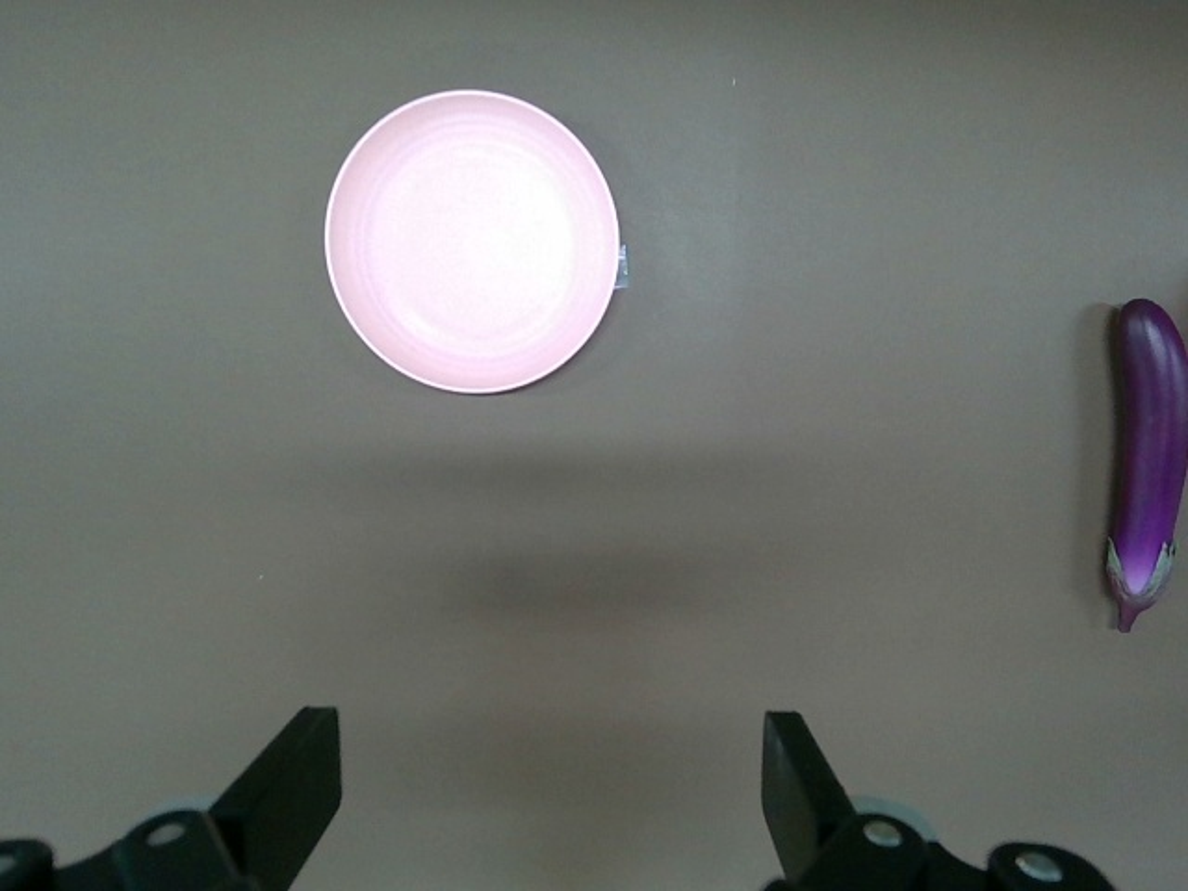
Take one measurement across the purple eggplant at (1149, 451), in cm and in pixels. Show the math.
True size ≈ 22.5 cm
Edge pixels: (1143, 610), (1155, 302)
Apparent size = √((1155 - 1143)² + (610 - 302)²) = 308 px
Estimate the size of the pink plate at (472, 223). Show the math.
True size ≈ 19.9 cm
Edge pixels: (471, 91), (471, 392)
Apparent size = 392 - 91 = 301 px
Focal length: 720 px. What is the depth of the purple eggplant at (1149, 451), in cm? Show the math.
Depth = focal length × true size / apparent size = 720 × 22.5 / 308 = 52.6 cm
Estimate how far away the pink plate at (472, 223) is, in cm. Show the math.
Depth = focal length × true size / apparent size = 720 × 19.9 / 301 = 47.6 cm
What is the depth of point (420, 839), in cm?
57.9
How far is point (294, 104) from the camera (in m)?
0.490
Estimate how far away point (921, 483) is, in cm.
53.8
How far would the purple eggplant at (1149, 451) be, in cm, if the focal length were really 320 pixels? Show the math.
Depth = focal length × true size / apparent size = 320 × 22.5 / 308 = 23.4 cm
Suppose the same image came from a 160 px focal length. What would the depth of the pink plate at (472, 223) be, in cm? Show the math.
Depth = focal length × true size / apparent size = 160 × 19.9 / 301 = 10.6 cm
